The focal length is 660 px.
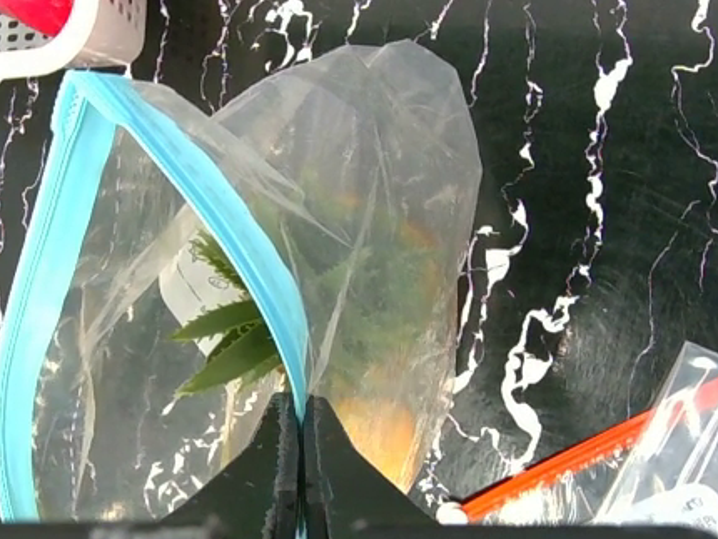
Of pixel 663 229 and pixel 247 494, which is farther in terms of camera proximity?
pixel 663 229

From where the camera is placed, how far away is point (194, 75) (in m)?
0.428

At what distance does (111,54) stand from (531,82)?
0.250m

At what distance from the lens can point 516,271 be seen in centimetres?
37.2

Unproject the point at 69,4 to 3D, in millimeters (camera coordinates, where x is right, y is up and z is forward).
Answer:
(-163, 149, 366)

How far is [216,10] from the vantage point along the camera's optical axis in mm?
426

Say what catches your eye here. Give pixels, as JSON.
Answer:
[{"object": "zip-top bag", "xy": [369, 217]}]

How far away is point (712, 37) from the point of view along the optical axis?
352 millimetres

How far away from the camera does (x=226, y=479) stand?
0.091 m

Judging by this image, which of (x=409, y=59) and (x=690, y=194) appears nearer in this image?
(x=690, y=194)

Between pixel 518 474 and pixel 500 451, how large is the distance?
16 mm

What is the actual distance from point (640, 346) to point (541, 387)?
5.5 cm

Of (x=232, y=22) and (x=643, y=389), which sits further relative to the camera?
(x=232, y=22)

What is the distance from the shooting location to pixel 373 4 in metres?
0.399

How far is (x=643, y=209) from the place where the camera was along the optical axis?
357 mm

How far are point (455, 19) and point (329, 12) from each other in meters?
0.076

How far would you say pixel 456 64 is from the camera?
38.5cm

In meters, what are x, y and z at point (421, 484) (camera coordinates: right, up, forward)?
(0.037, -0.127, 0.380)
